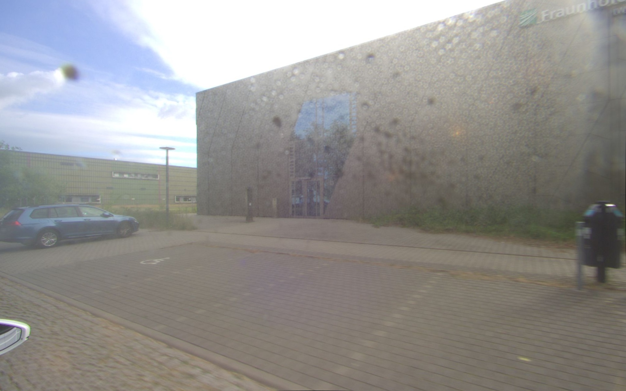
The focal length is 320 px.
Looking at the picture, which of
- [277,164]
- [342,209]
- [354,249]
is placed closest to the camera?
[354,249]

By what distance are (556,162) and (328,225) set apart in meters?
10.4

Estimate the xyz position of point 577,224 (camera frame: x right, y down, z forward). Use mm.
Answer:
(8547, 728, 10350)

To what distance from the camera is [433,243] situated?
1030 centimetres

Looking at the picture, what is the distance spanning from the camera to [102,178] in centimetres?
6968

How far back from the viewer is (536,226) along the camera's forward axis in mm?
10500

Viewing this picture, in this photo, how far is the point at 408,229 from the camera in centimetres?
1373

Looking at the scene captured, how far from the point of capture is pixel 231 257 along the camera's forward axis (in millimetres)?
8801

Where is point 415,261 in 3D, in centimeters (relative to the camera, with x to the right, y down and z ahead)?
(247, 139, 771)

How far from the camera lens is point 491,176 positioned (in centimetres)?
1502

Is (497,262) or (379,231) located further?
(379,231)

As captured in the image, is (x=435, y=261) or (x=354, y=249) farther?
(x=354, y=249)

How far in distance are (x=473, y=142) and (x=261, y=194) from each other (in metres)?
13.9

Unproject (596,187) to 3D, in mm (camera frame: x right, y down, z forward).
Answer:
(11429, -550, 12930)

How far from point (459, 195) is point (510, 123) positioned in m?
3.81

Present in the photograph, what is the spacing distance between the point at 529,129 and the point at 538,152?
41.6 inches

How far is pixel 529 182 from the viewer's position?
14165 millimetres

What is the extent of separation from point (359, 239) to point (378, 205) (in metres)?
6.92

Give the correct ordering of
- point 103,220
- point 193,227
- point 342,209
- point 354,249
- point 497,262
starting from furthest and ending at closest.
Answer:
point 342,209 → point 193,227 → point 103,220 → point 354,249 → point 497,262

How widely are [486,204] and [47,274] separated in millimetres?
16304

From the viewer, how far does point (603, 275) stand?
558 centimetres

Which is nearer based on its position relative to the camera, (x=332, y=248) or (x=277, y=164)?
(x=332, y=248)

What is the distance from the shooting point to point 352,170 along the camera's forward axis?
19.0 m
